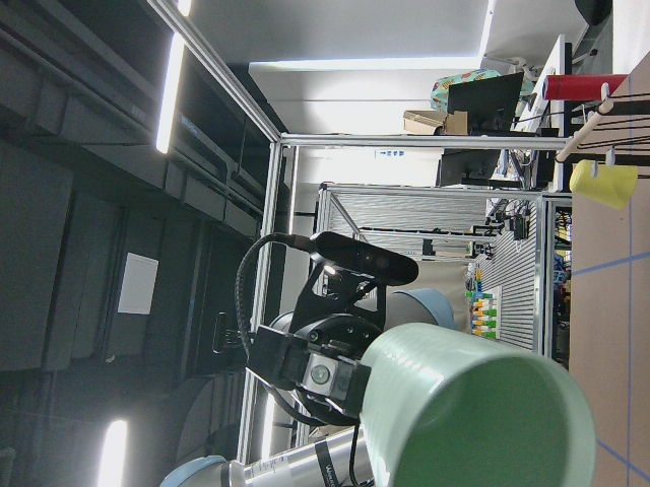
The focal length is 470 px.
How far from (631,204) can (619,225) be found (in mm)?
67

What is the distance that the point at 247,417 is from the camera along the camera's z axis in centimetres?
142.2

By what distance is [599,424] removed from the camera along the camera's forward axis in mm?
1062

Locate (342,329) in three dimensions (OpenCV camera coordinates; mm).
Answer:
(12, 58, 311)

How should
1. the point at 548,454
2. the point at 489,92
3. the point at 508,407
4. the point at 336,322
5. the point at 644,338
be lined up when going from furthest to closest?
the point at 489,92, the point at 644,338, the point at 336,322, the point at 508,407, the point at 548,454

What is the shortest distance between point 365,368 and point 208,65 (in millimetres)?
1039

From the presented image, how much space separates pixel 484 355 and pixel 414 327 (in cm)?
6.7

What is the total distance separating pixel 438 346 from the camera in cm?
18.5

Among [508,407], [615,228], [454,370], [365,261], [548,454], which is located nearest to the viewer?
[454,370]

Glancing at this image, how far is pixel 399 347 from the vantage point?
21.0cm

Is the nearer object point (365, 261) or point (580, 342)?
point (365, 261)

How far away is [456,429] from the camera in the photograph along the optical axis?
23.5 cm

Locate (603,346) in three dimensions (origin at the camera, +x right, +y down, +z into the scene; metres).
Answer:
(0.635, 0.239, 1.065)

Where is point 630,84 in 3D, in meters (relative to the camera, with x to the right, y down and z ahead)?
(0.651, -0.336, 0.996)

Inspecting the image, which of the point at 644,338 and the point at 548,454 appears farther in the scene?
the point at 644,338

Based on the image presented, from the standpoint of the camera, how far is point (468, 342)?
182 mm

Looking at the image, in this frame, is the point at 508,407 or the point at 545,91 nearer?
the point at 508,407

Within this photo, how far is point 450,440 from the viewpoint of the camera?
23.3 centimetres

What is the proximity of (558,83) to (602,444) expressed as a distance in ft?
2.903

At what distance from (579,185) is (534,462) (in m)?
0.698

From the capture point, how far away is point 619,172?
2.495 ft

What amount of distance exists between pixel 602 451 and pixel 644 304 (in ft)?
1.259

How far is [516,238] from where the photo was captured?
7.159ft
